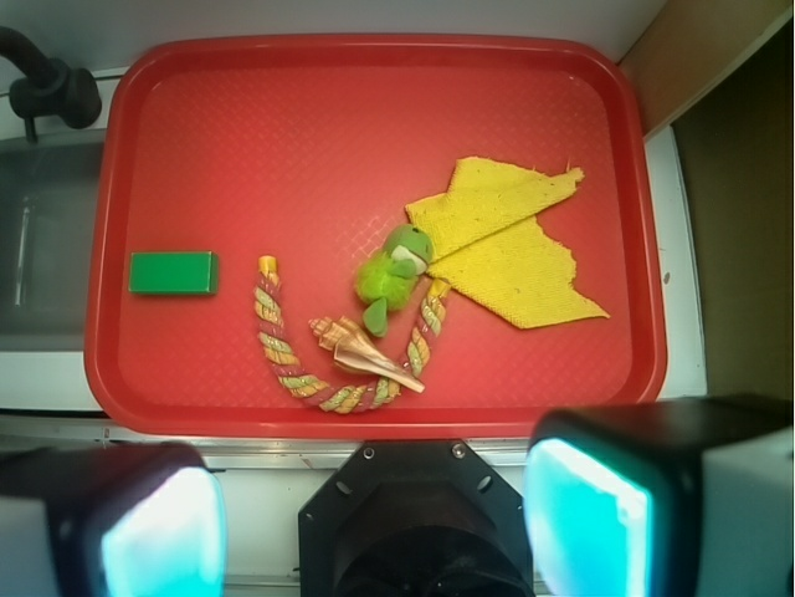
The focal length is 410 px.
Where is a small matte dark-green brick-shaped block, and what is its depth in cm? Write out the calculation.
Location: (175, 273)
Opposite edges: (129, 273), (218, 273)
Span in the image = 218 - 129 = 89 px
Real span ~ 6.4 cm
Depth = focal length * real span / span in the image = 410 * 6.4 / 89 = 29.5 cm
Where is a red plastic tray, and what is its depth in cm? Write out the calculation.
Location: (374, 87)
Opposite edges: (95, 237), (655, 237)
Span in the image = 655 - 95 = 560 px
Real span ~ 41.0 cm
Depth = focal length * real span / span in the image = 410 * 41.0 / 560 = 30.0 cm
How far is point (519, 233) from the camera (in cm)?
29.7
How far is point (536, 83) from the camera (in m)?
0.314
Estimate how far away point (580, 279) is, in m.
0.298
